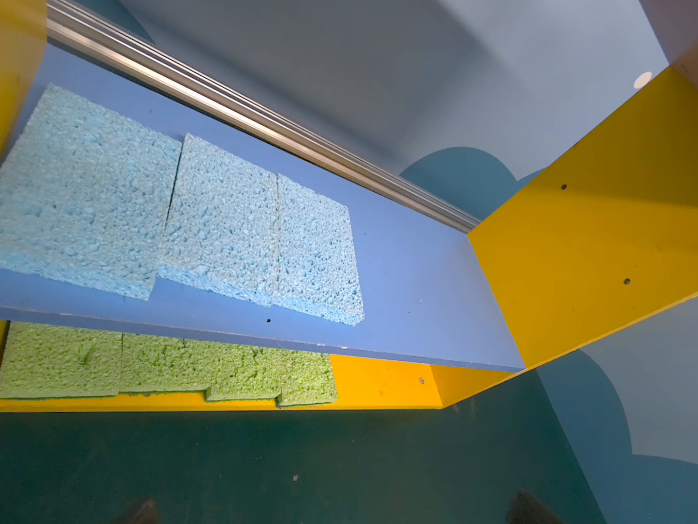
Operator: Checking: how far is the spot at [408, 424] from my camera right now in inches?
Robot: 17.5 in
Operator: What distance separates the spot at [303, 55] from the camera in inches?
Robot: 18.9 in
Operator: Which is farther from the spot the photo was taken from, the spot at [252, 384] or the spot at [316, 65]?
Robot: the spot at [316, 65]
